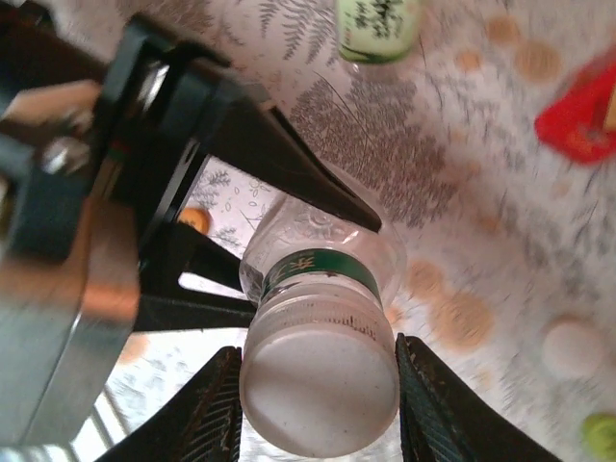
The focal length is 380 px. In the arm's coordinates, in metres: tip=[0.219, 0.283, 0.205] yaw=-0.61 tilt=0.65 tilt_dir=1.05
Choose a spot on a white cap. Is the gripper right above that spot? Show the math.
White cap: pixel (320, 385)
Spot straight below the gripper: (317, 360)
Error right in the image ≈ 0.001 m
Error up in the image ≈ -0.004 m
Image right, in the arm's axes = (cos(yaw), sin(yaw)) = (cos(-0.61), sin(-0.61)) = (0.820, -0.573)
Image up, in the arm's axes = (-sin(yaw), cos(yaw)) = (0.573, 0.820)
Move = error right · image right + error up · image up = 0.001 · (0.820, -0.573) + (-0.004) · (0.573, 0.820) = (-0.001, -0.004) m
New position = tip + move = (0.219, 0.283) + (-0.001, -0.004) = (0.218, 0.279) m
Distance to move = √((-0.001)² + (-0.004)²) = 0.004 m
Lined up (within 0.02 m)? 0.004 < 0.02, so yes
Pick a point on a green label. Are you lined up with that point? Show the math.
Green label: pixel (377, 29)
Spot straight below the gripper: (317, 360)
Error right in the image ≈ 0.035 m
Error up in the image ≈ 0.189 m
Image right, in the arm's axes = (cos(yaw), sin(yaw)) = (cos(-0.61), sin(-0.61)) = (0.820, -0.573)
Image up, in the arm's axes = (-sin(yaw), cos(yaw)) = (0.573, 0.820)
Move = error right · image right + error up · image up = 0.035 · (0.820, -0.573) + 0.189 · (0.573, 0.820) = (0.137, 0.135) m
New position = tip + move = (0.219, 0.283) + (0.137, 0.135) = (0.356, 0.418) m
Distance to move = √(0.137² + 0.135²) = 0.192 m
Lined up (within 0.02 m)? 0.192 ≥ 0.02, so no
